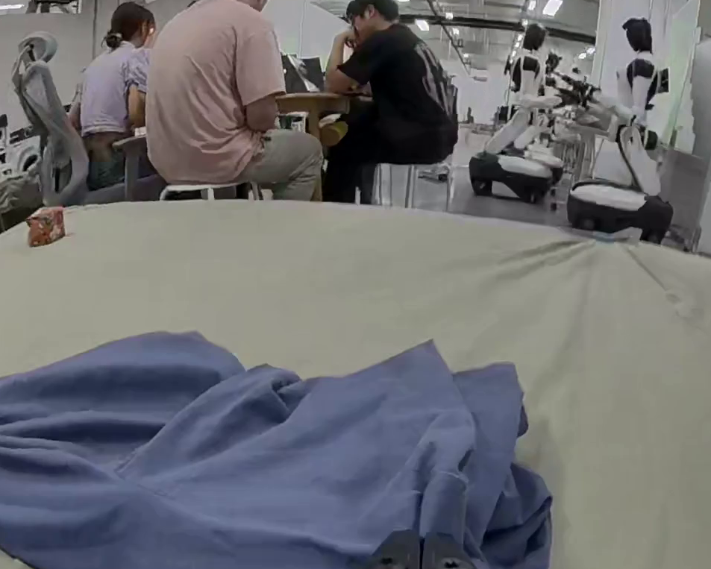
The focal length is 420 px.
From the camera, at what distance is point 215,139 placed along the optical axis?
1.342 meters

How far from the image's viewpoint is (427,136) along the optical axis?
5.762ft

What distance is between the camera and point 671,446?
225 mm

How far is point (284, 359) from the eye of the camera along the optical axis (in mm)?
337

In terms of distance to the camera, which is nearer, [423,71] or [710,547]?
[710,547]

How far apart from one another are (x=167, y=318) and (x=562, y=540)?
395 mm

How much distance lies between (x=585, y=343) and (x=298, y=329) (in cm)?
26.5

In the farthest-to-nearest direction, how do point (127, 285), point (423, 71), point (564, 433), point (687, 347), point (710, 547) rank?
point (423, 71), point (127, 285), point (687, 347), point (564, 433), point (710, 547)

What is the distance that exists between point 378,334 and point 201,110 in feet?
4.073

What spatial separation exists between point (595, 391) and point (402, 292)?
0.221 metres

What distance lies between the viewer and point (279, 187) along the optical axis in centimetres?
157.1

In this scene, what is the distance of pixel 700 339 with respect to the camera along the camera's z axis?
0.350 meters

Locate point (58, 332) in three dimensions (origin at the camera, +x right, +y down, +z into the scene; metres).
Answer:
(-0.326, 0.038, 0.395)

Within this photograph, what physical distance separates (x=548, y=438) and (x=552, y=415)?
25mm

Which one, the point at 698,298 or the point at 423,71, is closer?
the point at 698,298

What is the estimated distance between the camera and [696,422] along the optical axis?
0.795 ft

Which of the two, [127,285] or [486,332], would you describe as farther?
[127,285]

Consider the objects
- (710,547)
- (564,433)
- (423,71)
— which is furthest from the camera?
(423,71)

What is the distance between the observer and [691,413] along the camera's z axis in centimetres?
25.2

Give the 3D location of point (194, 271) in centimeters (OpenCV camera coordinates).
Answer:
(-19.9, -2.0, 50.7)

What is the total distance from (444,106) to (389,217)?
1263 mm

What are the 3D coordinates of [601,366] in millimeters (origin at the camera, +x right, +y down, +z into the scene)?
(210, 66, 316)

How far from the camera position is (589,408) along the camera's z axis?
10.67 inches
